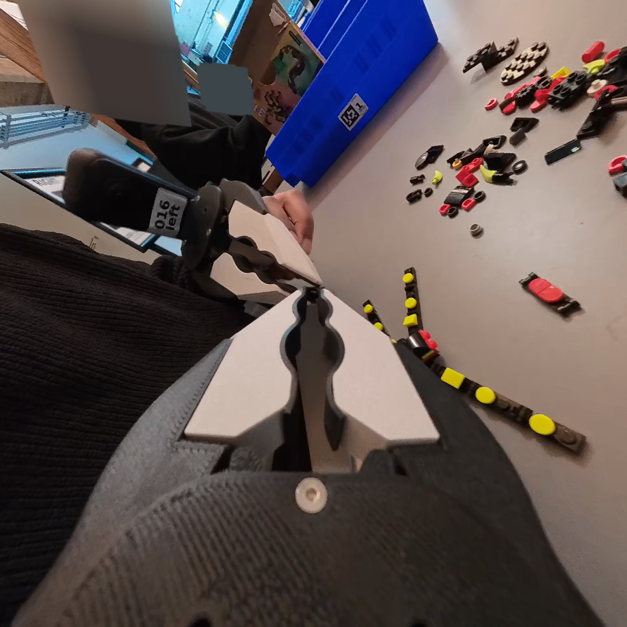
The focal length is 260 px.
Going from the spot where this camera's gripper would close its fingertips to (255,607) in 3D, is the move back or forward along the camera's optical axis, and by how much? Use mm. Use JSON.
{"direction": "back", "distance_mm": 115}

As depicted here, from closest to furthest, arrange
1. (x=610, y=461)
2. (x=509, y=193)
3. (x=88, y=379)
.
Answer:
(x=610, y=461)
(x=509, y=193)
(x=88, y=379)

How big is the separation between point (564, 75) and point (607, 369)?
211 mm

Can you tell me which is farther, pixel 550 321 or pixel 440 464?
pixel 550 321

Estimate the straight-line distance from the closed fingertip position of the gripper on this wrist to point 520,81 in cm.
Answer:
25.4

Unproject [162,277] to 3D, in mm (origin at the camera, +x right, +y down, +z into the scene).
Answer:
(-212, -51, 369)

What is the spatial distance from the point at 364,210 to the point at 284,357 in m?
0.28

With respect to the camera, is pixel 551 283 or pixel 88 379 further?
pixel 88 379

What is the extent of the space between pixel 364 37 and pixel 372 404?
18.85 inches

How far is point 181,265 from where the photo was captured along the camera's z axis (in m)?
0.40

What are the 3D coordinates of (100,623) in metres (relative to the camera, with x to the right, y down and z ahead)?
(-0.030, 0.043, 0.037)

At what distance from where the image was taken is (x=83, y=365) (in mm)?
211

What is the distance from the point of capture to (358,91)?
393mm

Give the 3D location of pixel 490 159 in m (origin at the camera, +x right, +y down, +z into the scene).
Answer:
(0.131, -0.113, 0.194)

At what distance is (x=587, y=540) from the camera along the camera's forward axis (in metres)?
0.10

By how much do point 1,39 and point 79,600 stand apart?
7.490 ft

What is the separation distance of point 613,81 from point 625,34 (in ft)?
0.14

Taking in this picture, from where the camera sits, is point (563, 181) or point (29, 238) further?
point (29, 238)

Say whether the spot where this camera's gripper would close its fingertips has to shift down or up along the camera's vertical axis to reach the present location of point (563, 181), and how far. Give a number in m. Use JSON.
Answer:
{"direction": "up", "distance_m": 0.065}

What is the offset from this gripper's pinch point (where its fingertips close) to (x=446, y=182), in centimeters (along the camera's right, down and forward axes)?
(11.8, -10.1, 8.0)

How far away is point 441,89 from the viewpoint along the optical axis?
30.6 centimetres

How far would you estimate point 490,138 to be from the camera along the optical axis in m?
0.21

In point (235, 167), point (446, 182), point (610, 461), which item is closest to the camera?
point (610, 461)

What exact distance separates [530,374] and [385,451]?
114 millimetres

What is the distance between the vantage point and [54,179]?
715 mm

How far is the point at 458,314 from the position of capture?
17.2 cm

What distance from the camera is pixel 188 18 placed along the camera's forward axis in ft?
14.26
